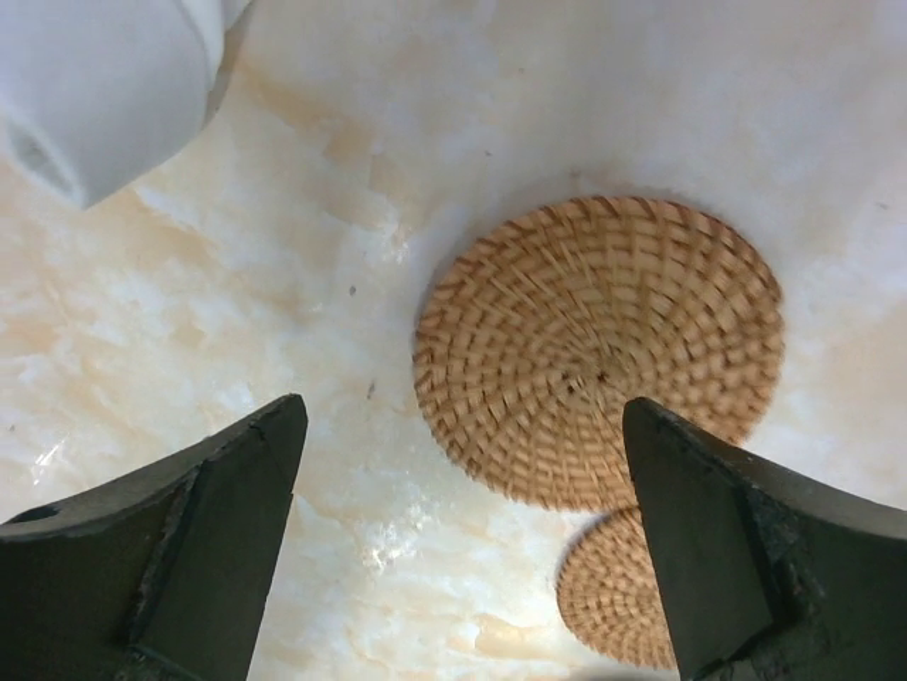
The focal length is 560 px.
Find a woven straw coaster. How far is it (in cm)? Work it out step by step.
Position in the image: (597, 304)
Opposite edges: (439, 441), (755, 253)
Span in pixels = √((755 − 439)² + (441 − 253)²) = 368 px
Real span ≈ 10.7 cm
Distance = focal length × real span / span in pixels = 560 × 10.7 / 368 = 16.3 cm
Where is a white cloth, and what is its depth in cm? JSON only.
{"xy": [105, 78], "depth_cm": 9.9}
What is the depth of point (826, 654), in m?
0.07
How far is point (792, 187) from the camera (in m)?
0.14
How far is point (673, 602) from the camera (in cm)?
11.3
